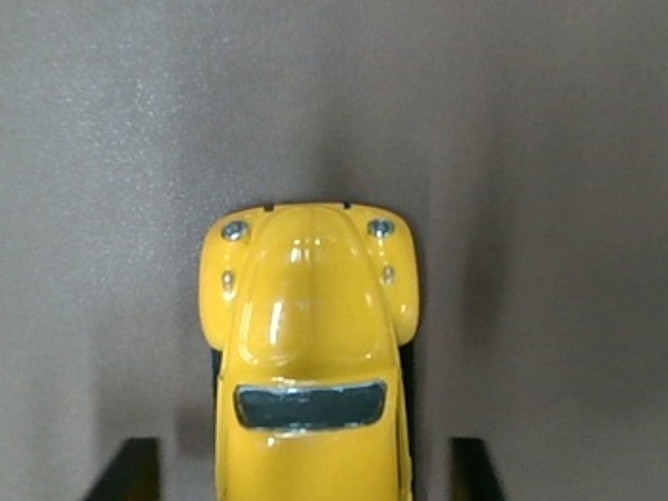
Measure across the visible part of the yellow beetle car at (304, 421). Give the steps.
Real size ≈ 3.8 cm
Endpoints: (216, 422), (408, 421)
Apparent size = √((408 − 216)² + (422 − 421)²) = 192 px
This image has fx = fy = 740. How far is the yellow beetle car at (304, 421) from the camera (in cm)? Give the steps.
Depth = focal length × real size ÷ apparent size = 740 × 3.8 ÷ 192 = 14.6 cm
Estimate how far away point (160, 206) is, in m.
0.172
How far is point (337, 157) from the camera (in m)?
0.173
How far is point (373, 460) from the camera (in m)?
0.143
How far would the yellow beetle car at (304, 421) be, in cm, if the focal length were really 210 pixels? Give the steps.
Depth = focal length × real size ÷ apparent size = 210 × 3.8 ÷ 192 = 4.2 cm
